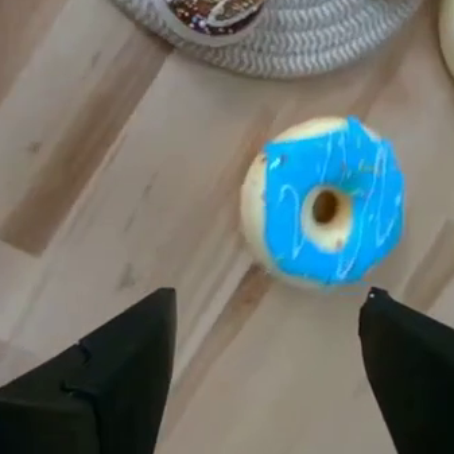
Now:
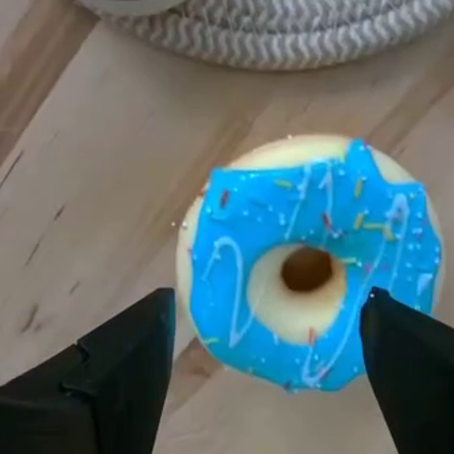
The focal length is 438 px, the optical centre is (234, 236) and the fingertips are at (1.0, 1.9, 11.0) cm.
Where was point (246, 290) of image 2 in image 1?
[300, 218]
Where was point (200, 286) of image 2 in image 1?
[272, 220]
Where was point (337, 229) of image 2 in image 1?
[349, 172]
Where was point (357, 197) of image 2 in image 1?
[360, 148]
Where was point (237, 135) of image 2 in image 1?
[266, 125]
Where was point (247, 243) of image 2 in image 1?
[299, 186]
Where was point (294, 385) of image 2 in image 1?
[332, 281]
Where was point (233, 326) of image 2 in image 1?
[294, 244]
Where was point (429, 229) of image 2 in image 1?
[398, 167]
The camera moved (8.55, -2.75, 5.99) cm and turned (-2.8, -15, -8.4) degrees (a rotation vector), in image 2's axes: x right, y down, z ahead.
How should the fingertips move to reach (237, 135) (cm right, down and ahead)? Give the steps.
In image 1: (266, 125)
Lens distortion: small
Without the rotation = (266, 125) rotated by (2.8, 15, 8.4) degrees = (407, 109)
Disparity in x = 407 - 237 = 170 px
Pixels from centre = 407 - 234 = 173 px
Depth = (focal length × move right - pixels from centre × move ahead) / disparity = (438 × 8.55 - 173 × 5.99) / 170 = (3744.9 - 1036.27) / 170 = 2708.63 / 170 = 15.9 cm
Right of the camera = (x - centre x) × depth / focal length = (237 - 234) × 15.9 / 438 = 0.1 cm
Down from the camera = (y - centre y) × depth / focal length = (135 - 236) × 15.9 / 438 = -3.7 cm
Offset = (right, down, depth) - fingertips = (0.1, -3.7, 15.9) - (1.0, 1.9, 11.0) = (-0.9, -5.6, 4.9) cm
Between the fingers? no
